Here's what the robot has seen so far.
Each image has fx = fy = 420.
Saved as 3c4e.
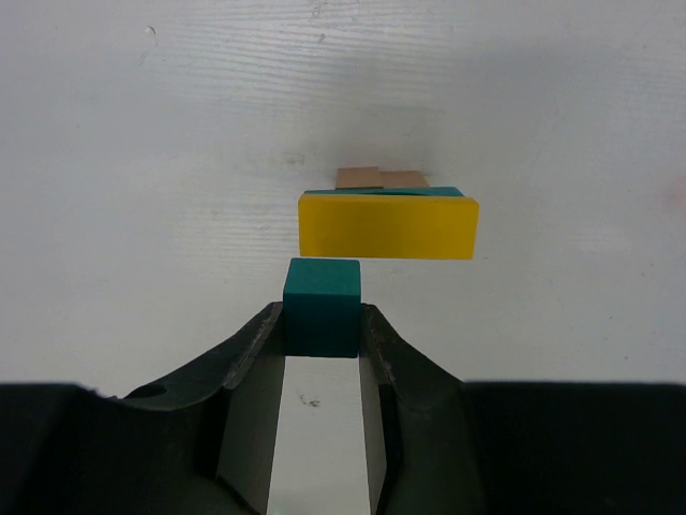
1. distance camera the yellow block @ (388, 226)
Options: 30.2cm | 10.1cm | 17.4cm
17.4cm
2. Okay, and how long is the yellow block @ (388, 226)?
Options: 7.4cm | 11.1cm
7.4cm
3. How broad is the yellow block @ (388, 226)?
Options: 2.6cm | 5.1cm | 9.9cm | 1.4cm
2.6cm
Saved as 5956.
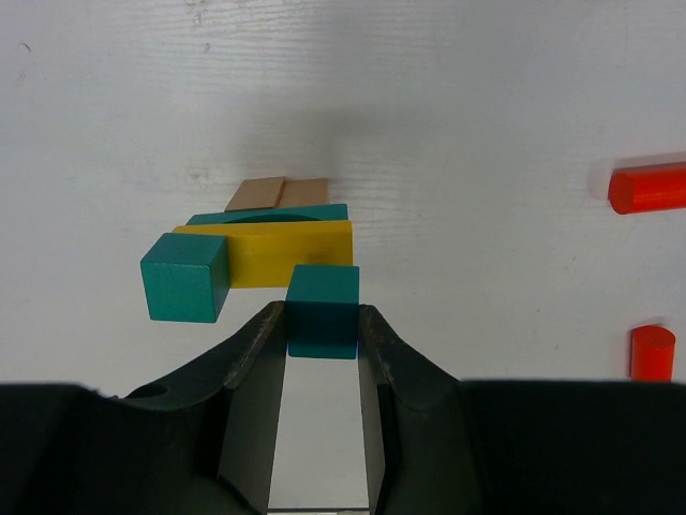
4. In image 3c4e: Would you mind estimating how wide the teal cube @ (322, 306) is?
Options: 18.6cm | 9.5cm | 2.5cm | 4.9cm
2.5cm
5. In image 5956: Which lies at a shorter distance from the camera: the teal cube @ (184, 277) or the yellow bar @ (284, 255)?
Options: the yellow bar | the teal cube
the teal cube
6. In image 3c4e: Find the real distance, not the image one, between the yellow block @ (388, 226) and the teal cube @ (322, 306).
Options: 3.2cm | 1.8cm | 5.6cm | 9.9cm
5.6cm
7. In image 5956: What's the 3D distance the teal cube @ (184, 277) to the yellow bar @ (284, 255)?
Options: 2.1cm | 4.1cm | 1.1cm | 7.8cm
4.1cm
